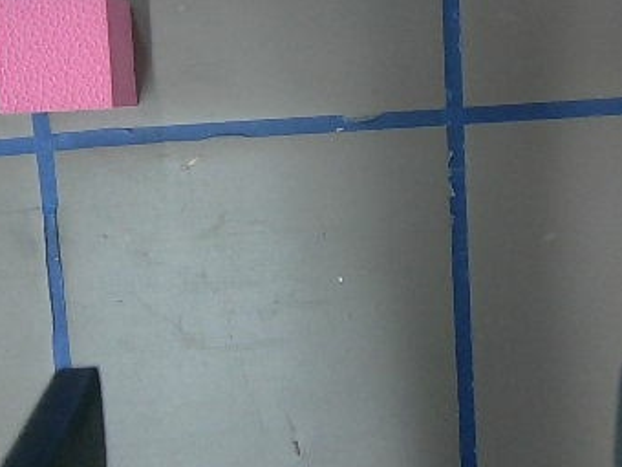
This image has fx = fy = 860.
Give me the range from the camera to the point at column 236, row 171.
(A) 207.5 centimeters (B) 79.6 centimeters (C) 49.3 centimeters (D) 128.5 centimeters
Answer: C
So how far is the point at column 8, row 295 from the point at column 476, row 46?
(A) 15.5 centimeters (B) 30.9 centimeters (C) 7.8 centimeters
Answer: B
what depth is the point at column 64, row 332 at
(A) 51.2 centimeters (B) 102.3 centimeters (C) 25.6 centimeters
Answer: A
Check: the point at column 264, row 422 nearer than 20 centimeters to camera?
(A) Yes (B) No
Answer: B
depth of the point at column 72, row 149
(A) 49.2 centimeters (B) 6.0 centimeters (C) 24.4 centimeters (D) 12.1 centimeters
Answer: A
